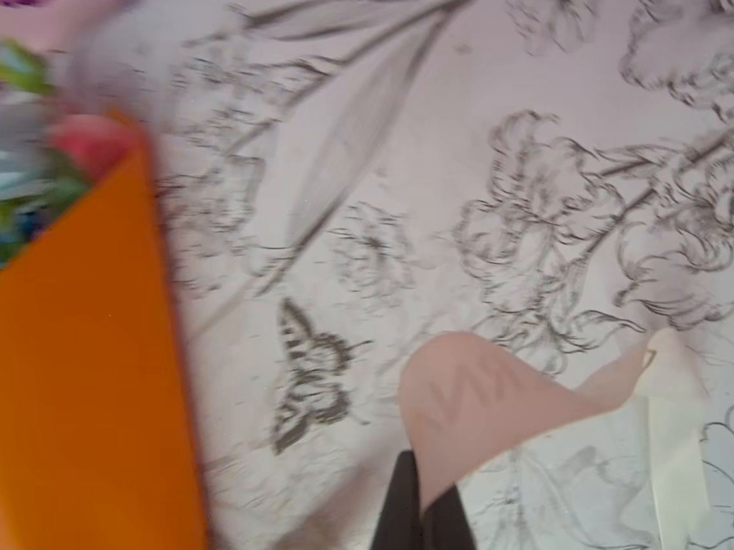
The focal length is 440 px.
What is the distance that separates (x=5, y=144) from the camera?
0.903 ft

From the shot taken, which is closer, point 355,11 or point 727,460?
point 727,460

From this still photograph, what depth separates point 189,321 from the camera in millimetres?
327

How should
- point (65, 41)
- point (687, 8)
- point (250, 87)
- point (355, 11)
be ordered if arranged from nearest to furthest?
point (687, 8) < point (355, 11) < point (250, 87) < point (65, 41)

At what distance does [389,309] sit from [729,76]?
0.717 ft

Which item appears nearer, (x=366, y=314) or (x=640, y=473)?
(x=640, y=473)

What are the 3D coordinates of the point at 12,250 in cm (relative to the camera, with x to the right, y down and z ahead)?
(-21.2, -1.6, 29.3)

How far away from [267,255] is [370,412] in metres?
0.116

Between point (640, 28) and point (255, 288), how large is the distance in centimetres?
27.5

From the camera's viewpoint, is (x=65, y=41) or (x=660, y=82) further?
(x=65, y=41)

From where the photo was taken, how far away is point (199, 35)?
32.4 centimetres

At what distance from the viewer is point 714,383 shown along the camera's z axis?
0.673 ft

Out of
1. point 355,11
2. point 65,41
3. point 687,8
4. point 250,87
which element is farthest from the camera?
point 65,41

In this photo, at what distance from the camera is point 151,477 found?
280 millimetres

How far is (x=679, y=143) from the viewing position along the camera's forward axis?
20.7 cm

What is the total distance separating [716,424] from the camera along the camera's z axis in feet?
0.675

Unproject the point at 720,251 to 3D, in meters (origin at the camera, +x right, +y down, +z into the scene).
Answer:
(0.178, -0.010, 0.202)

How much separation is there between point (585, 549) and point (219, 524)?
0.741 ft

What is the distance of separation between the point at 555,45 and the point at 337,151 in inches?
5.69

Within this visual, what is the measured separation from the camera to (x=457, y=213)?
9.96 inches

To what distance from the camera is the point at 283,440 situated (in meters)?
0.300

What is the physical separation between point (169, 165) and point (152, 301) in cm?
9.8

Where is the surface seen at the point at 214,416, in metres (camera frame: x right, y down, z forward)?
(-0.099, 0.086, 0.319)
